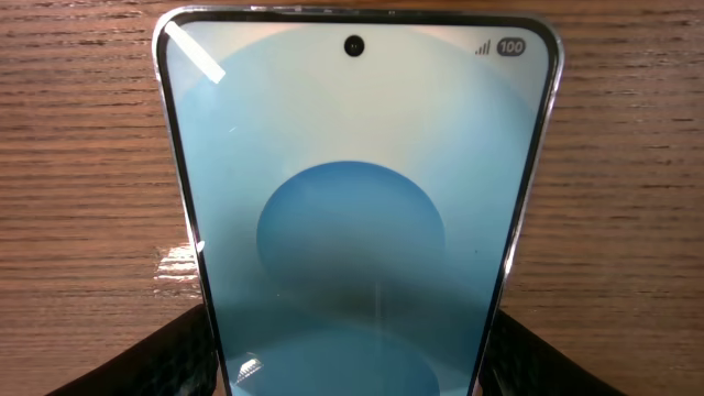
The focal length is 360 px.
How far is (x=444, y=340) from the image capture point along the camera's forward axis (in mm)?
87

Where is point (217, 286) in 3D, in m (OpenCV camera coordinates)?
(-0.031, 0.020, 0.080)

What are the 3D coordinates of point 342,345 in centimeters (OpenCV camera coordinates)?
(-0.2, 3.6, 8.8)

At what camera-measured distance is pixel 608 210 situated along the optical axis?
0.269 feet

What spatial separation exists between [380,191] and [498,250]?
2.9 centimetres

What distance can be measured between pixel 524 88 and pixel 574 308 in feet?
0.215

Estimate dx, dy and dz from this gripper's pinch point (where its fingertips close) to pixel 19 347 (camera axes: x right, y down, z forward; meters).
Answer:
(-0.096, 0.009, 0.008)

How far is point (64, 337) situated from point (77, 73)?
0.077 meters

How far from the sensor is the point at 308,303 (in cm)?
8.2

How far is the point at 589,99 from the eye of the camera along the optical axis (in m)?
0.071

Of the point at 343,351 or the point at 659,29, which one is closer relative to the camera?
the point at 659,29

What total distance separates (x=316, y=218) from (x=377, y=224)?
0.50 inches

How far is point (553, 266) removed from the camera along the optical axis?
8.9cm

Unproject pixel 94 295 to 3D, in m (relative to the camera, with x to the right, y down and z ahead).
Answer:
(-0.069, 0.026, 0.094)

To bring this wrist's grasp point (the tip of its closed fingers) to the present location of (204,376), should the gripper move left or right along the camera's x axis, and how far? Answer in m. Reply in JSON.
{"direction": "left", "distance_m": 0.036}

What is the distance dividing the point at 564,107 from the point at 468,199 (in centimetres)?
2.8

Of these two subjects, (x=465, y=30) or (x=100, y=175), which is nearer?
(x=465, y=30)

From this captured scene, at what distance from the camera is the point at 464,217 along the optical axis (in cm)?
7.2

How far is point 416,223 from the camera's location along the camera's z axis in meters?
0.073

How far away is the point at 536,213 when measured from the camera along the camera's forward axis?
0.082m

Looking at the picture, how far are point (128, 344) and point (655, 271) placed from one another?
0.472 feet

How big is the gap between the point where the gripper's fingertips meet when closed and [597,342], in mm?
71

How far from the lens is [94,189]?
0.265 feet

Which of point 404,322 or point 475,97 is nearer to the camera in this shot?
point 475,97
